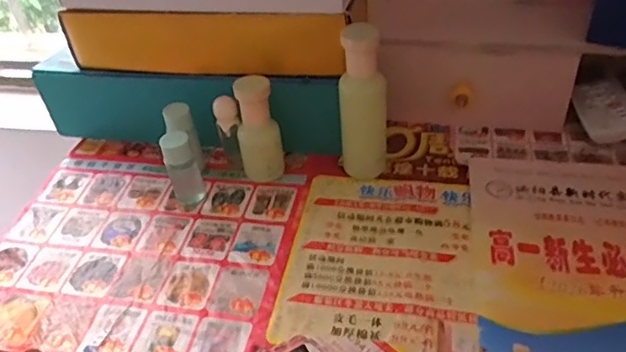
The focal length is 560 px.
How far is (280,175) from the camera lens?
22.84 inches

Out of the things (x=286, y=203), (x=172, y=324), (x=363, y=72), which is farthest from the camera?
(x=286, y=203)

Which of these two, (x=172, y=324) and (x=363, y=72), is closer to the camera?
(x=172, y=324)

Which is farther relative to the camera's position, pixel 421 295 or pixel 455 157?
pixel 455 157

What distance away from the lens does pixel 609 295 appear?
17.54 inches

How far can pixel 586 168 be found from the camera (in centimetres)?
56.0

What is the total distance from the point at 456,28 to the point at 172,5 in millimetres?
362

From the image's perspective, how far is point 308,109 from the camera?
1.945ft

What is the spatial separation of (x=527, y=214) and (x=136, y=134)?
439 millimetres

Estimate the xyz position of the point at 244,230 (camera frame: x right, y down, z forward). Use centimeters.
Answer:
(-6.5, 5.1, 52.9)

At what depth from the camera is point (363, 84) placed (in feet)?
1.667

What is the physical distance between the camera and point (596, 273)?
46.2 centimetres

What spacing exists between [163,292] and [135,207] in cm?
12.5

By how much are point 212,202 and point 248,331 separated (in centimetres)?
16.0

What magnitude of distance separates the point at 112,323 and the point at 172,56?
0.291 metres

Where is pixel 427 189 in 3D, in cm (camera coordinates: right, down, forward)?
(11.4, 1.3, 55.7)

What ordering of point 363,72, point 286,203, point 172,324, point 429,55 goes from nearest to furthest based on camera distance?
point 172,324
point 363,72
point 286,203
point 429,55

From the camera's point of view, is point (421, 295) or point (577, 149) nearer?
point (421, 295)

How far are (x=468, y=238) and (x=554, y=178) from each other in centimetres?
12.5

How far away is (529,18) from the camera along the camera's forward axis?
671mm

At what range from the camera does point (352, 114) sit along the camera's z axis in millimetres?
535

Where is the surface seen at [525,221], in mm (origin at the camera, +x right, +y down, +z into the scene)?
(193, 41, 507)

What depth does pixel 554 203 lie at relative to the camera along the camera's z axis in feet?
1.728
